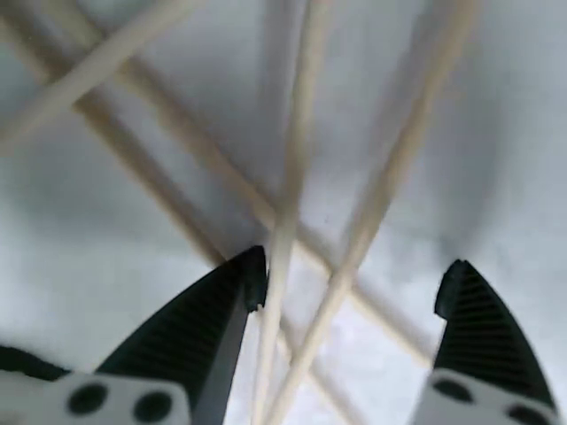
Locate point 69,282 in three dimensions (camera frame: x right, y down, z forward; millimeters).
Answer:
(-65, 23, 125)

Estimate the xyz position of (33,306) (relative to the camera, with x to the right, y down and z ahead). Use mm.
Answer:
(-79, 32, 131)

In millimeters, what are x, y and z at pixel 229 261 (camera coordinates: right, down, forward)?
(-14, 16, 119)

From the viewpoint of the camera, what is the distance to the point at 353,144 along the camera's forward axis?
0.339 ft

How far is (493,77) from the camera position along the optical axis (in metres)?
0.095

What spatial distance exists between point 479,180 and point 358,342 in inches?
2.58

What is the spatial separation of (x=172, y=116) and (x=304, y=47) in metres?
0.037

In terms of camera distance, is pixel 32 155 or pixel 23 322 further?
pixel 23 322

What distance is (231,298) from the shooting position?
10.6cm

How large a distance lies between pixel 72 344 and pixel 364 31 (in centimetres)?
13.4

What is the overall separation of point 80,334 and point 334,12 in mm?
125

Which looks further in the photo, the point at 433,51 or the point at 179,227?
the point at 179,227

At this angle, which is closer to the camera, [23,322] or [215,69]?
[215,69]

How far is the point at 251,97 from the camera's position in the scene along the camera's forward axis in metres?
0.098

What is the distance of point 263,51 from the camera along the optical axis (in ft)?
0.304

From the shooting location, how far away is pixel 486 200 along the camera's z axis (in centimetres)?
10.9

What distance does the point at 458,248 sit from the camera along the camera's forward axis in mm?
117

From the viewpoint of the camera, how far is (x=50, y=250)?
0.120 meters

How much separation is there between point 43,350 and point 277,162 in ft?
0.355

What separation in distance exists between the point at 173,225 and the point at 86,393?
0.168ft

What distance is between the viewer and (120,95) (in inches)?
3.96
